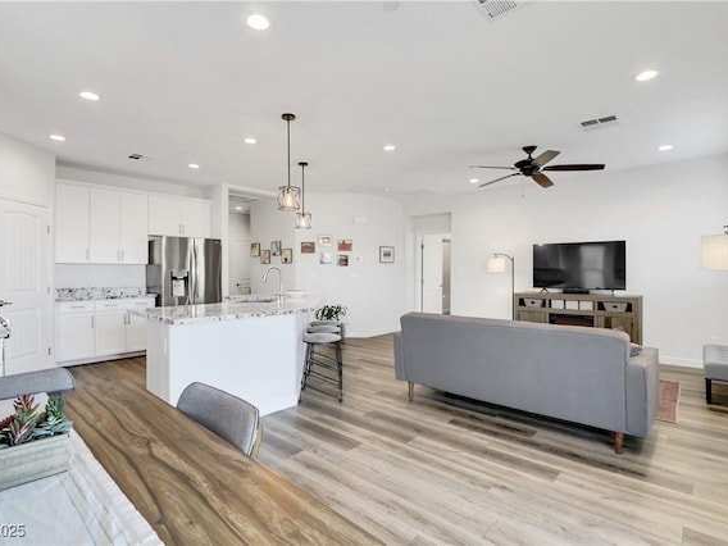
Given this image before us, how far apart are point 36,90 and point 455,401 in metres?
4.47

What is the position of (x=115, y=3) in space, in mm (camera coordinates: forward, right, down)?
(2121, -1345, -1462)

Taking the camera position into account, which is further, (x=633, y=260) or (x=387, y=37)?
(x=633, y=260)

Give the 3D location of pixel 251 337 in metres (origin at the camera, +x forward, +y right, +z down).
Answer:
(3.42, -0.98, 0.57)

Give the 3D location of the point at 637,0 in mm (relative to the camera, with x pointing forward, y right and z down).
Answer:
(2117, 1474, -1467)

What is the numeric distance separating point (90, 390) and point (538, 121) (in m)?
4.06

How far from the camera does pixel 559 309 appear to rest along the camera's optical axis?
19.3 ft

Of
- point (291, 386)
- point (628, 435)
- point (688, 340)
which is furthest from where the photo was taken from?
point (688, 340)

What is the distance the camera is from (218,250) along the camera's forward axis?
251 inches

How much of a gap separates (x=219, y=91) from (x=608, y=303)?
5.51 meters

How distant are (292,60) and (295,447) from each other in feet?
8.94

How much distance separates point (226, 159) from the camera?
16.7ft

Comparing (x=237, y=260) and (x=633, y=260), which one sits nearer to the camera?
(x=633, y=260)

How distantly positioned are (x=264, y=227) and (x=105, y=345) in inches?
136

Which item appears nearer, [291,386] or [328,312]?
[291,386]

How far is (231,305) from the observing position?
3.85 m

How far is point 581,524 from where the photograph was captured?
200 cm

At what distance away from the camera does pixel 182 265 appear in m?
6.03

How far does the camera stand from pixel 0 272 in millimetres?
4038

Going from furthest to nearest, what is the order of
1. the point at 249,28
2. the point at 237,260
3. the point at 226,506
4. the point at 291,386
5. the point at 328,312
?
the point at 237,260
the point at 328,312
the point at 291,386
the point at 249,28
the point at 226,506

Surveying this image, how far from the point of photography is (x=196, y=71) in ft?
9.23

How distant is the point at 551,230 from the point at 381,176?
2926mm

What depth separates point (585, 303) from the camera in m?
5.75
